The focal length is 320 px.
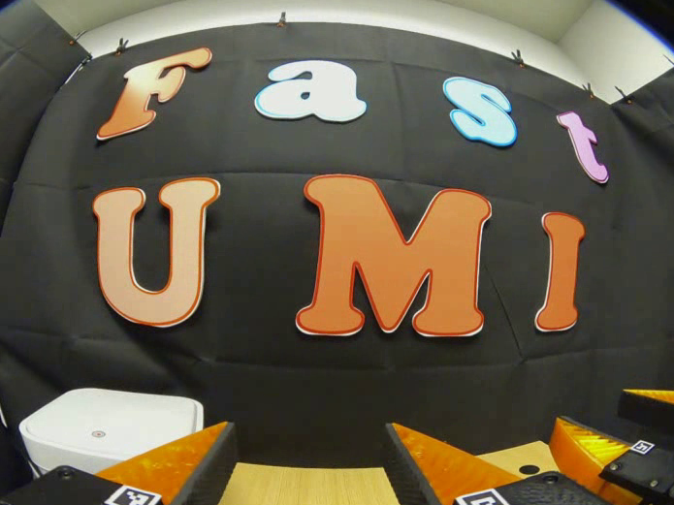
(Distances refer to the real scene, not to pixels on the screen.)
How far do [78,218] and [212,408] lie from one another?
0.62m

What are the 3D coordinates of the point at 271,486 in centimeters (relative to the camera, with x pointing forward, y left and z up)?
(49.9, 13.6, -59.5)

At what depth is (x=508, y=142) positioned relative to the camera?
629mm

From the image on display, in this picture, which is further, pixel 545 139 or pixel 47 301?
pixel 545 139

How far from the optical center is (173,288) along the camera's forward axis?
22.07 inches

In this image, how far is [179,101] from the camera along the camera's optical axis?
0.63m

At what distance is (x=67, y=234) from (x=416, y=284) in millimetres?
821

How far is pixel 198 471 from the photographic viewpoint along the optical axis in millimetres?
81

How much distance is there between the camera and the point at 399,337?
22.61 inches

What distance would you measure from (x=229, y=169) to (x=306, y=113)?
0.22m

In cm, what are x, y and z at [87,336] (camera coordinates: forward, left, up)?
(52.7, 58.0, -20.8)

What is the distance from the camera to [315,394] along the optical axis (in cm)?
55.3

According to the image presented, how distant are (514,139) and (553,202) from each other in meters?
0.20

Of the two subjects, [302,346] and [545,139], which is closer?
[302,346]

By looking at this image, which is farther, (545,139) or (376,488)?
(545,139)

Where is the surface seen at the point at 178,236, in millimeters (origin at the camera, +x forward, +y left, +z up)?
(565, 315, 42)

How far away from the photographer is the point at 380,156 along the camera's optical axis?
0.62 m

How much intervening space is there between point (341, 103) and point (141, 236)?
56.2 cm

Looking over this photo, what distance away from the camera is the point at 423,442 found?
11.6 centimetres

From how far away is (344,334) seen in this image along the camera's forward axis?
0.56m

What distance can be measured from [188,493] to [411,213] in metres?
0.60
